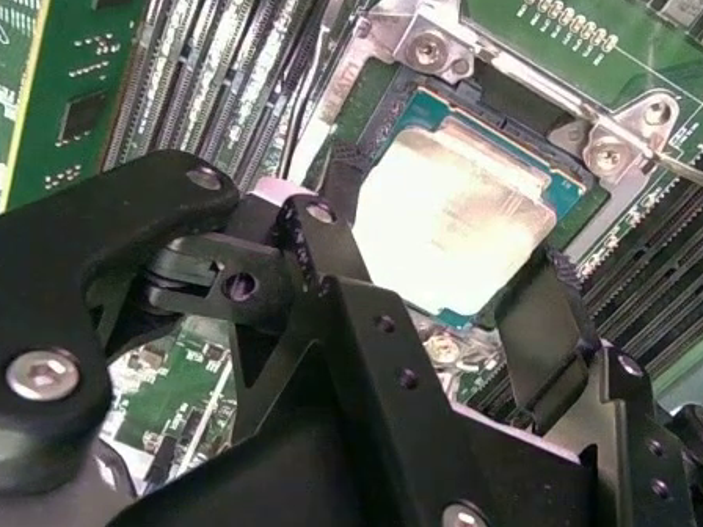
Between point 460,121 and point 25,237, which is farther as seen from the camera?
point 460,121

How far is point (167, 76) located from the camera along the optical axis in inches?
5.55

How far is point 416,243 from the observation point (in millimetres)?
146

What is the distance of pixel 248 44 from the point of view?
13.5 centimetres

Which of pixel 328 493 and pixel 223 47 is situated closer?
pixel 328 493

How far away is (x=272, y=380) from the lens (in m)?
0.100

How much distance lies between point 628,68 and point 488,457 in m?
0.091

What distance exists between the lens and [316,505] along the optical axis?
0.065 m

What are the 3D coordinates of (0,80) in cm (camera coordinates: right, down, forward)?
(-8.1, -4.3, 15.1)

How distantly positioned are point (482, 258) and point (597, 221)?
0.100ft

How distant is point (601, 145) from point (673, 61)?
22 mm

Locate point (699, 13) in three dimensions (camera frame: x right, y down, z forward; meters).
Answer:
(0.067, -0.048, 0.114)

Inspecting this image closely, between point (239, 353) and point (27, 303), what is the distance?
0.137 ft

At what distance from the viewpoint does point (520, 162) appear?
135 millimetres

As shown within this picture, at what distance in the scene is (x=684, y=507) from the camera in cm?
8.0

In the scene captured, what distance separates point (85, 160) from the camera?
5.73 inches

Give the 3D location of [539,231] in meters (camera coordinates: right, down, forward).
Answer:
(0.043, -0.007, 0.140)

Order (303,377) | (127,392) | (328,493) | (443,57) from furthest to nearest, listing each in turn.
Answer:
(127,392) > (443,57) > (303,377) > (328,493)

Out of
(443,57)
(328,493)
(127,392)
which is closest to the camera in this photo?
(328,493)

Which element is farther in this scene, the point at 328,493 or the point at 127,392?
the point at 127,392

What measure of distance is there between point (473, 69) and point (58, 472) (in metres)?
0.107

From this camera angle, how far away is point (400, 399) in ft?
0.240

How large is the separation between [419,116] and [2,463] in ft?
0.334
